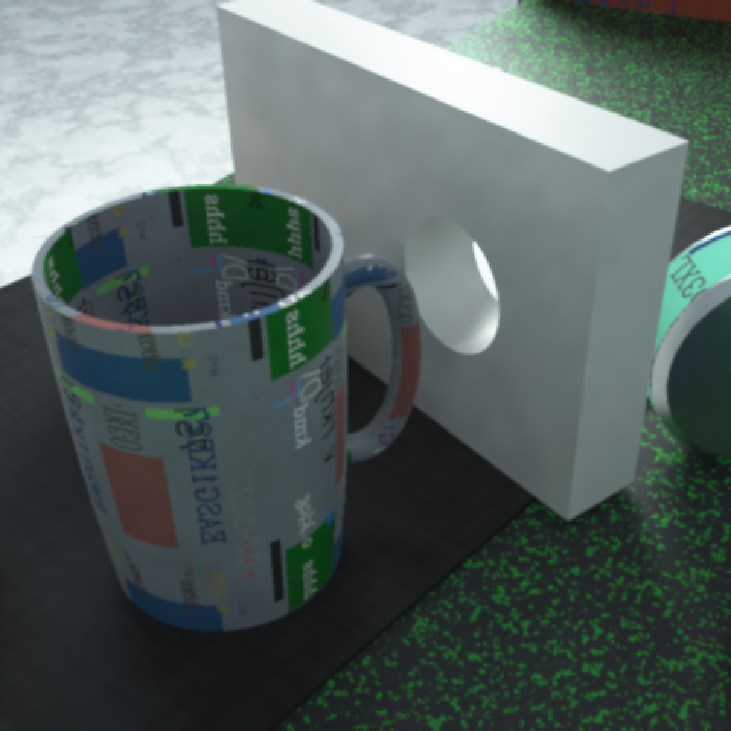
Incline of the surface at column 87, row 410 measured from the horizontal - 89 deg
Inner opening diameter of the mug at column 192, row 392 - 0.08 m
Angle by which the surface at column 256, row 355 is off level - 90 deg
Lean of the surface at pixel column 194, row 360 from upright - 0 deg
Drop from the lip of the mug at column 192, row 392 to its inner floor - 0.11 m
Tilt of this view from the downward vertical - 55 deg
